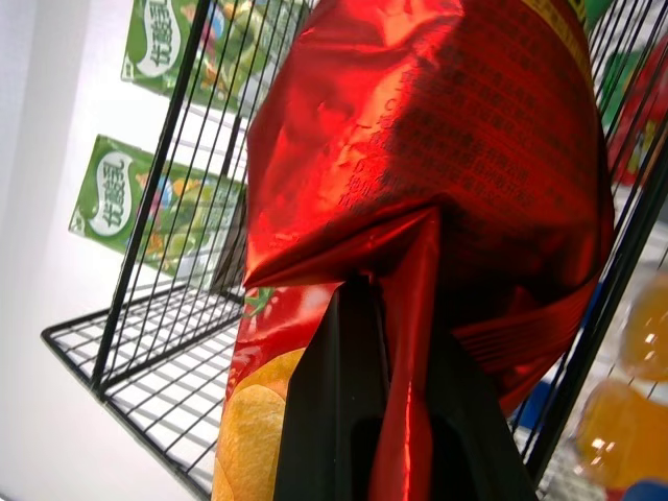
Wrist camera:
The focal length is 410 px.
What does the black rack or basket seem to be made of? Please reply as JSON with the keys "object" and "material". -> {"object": "black rack", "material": "metal wire"}
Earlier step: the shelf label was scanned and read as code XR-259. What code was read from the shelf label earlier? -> It was XR-259
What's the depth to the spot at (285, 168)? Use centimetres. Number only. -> 8.8
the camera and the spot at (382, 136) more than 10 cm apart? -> No
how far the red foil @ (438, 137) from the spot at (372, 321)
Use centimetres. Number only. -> 3.6
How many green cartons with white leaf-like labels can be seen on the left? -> Two green cartons
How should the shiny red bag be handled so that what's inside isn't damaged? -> Grip it gently by its sealed edge and avoid squeezing the middle, so the contents don't get crushed.
